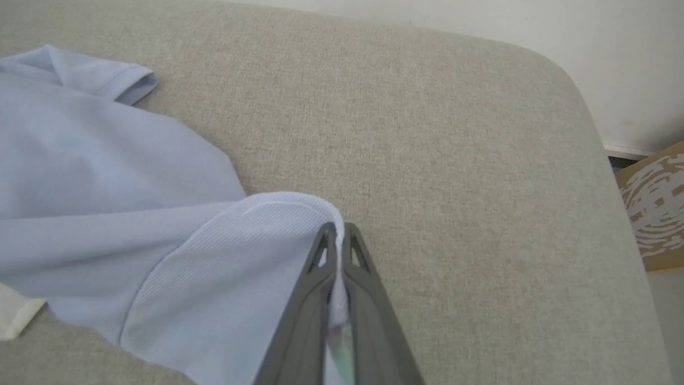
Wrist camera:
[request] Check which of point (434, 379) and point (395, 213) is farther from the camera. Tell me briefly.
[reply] Checking point (434, 379) against point (395, 213), the farther from the camera turns out to be point (395, 213).
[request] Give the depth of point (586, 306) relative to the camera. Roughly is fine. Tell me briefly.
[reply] Point (586, 306) appears at a camera distance of 7 inches.
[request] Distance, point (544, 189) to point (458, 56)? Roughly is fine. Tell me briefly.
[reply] As the crow flies, point (544, 189) to point (458, 56) is 6 inches.
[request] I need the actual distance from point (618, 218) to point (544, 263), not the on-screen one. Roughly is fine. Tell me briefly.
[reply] distance from point (618, 218) to point (544, 263) is roughly 4 inches
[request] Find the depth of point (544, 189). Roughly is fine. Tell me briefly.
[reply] Point (544, 189) sits 9 inches from the camera.
